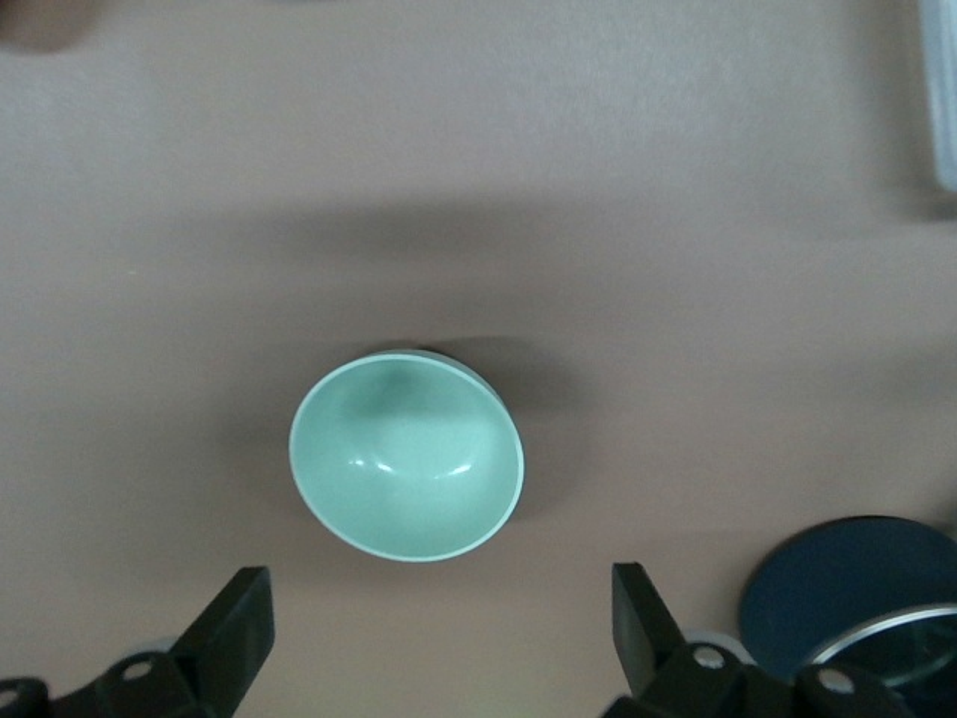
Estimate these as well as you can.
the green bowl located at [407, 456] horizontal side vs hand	Left.
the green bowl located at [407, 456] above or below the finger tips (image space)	Above.
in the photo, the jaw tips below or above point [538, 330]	Below.
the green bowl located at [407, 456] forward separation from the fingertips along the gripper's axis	8 inches.
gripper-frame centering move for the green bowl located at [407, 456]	1 inch left, 1 inch down.
